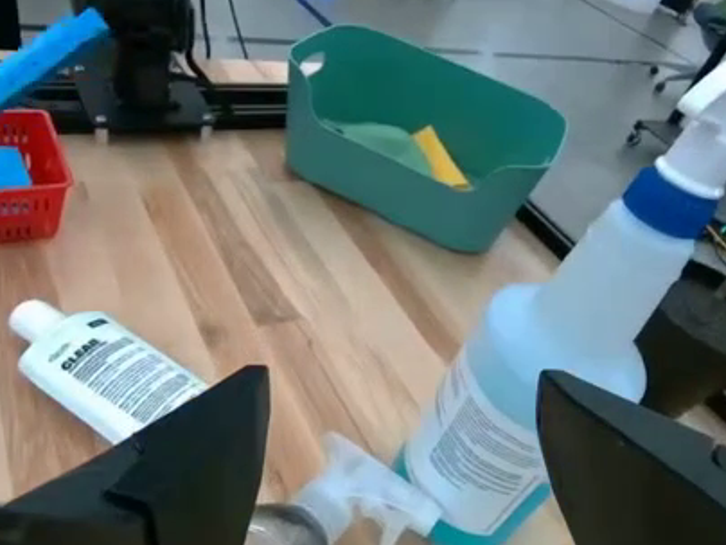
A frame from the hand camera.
[request] How much distance separates the camera from pixel (468, 2)? Write numbers in words.
[reply] Four hundred eighty-six centimetres
[request] Order pixel (667, 400) and pixel (608, 126) by distance to the camera: which is closest?
[reply] Pixel (667, 400)
[request] ok so pixel (133, 51) and pixel (647, 484), which one is further away from the camera in this shot
[reply] Pixel (133, 51)
[request] Estimate, in the real 3D scene, the distance from pixel (335, 171) to pixel (141, 135). Write numbers in words.
[reply] Twenty-one centimetres
[request] Please report the distance between the lens and pixel (141, 135). Write numbers in words.
[reply] Sixty-one centimetres
